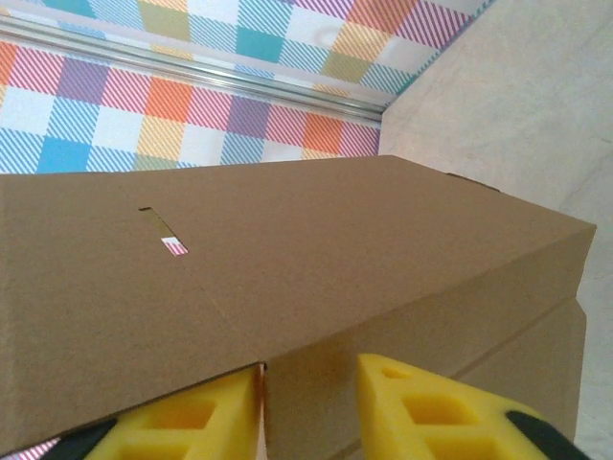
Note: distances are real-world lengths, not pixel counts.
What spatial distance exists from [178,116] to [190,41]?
6.00 inches

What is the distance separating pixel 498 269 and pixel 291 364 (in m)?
0.09

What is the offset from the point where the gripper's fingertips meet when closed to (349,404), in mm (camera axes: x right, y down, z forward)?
(11, 10, 5)

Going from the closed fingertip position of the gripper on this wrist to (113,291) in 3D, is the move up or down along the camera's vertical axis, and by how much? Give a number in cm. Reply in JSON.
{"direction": "up", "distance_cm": 2.0}

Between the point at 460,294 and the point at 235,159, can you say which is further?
the point at 235,159

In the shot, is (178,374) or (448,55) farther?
(448,55)

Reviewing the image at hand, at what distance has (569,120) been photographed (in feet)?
1.16

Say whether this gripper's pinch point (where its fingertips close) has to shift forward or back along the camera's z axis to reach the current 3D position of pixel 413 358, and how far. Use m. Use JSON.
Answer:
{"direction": "forward", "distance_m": 0.020}

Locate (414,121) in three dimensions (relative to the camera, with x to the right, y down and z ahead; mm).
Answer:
(204, -200, 683)

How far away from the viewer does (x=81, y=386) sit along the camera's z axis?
0.213ft

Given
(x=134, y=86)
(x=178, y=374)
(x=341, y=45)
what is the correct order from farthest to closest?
(x=134, y=86), (x=341, y=45), (x=178, y=374)

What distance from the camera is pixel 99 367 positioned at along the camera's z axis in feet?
0.23

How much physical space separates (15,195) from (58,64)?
0.81 metres

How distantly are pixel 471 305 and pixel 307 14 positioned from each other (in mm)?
633

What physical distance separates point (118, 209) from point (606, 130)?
0.38 meters

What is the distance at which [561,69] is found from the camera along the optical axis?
1.218 feet

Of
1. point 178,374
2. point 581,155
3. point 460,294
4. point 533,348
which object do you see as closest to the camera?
point 178,374

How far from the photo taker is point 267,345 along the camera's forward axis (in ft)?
0.27

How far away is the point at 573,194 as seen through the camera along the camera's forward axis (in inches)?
13.22

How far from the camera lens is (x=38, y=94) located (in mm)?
757

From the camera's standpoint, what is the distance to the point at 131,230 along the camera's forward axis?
12.3 cm

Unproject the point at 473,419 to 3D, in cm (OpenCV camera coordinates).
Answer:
(2.9, 3.1, 6.2)

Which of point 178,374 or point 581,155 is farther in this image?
point 581,155

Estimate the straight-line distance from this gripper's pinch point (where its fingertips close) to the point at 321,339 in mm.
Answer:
12

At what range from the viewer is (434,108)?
2.024ft

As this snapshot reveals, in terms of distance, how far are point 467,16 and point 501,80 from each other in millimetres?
179

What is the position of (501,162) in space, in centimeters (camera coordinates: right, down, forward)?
(23.2, -8.0, 43.5)
